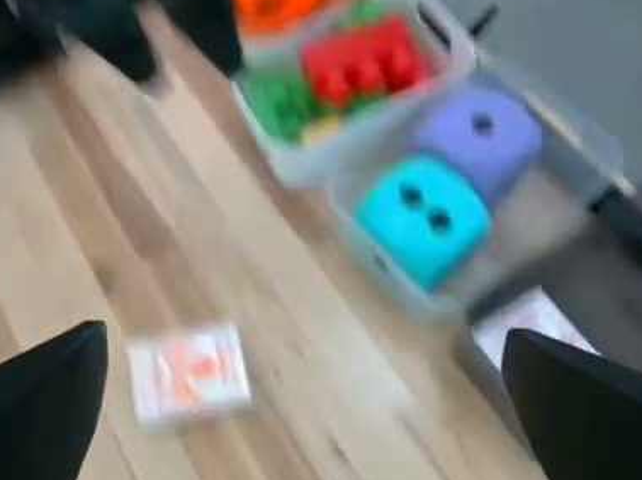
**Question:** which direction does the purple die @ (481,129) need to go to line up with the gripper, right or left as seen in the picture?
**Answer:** left

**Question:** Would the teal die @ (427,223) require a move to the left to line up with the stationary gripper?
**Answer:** yep

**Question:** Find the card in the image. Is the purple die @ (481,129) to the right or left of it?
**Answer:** right

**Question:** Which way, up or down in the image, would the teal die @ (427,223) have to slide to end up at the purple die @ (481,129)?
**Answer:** up

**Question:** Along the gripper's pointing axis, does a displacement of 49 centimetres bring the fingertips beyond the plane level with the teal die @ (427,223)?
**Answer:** yep

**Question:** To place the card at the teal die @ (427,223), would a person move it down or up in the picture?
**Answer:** up

